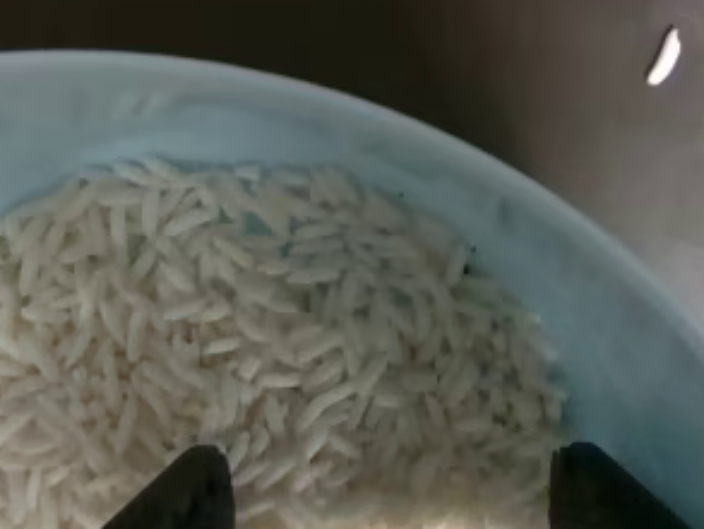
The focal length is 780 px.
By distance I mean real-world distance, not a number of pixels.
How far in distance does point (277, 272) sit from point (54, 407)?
0.033m

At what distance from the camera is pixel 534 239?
9.4cm

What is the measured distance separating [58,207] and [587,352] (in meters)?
0.068

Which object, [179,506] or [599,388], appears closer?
[179,506]

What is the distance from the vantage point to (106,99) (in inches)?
3.34

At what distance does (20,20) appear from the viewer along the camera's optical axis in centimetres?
9.5

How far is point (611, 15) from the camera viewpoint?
0.302 feet

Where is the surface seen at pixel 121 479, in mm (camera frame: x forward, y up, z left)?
(102, -27, 29)

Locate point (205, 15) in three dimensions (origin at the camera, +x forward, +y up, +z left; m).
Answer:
(0.094, 0.030, 0.018)

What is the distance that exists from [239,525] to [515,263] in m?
0.048

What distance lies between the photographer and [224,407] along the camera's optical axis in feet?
0.325

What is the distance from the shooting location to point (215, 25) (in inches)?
3.71

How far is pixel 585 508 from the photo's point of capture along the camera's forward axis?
0.082 metres

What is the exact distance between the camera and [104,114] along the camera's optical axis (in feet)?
0.285

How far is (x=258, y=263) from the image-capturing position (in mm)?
96

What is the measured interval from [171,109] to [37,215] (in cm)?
2.4

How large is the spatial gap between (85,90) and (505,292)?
0.055 meters

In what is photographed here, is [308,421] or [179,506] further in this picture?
[308,421]

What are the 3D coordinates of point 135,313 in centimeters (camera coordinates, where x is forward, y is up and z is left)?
(9.8, -0.6, 2.6)

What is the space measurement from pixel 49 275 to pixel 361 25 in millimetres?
49
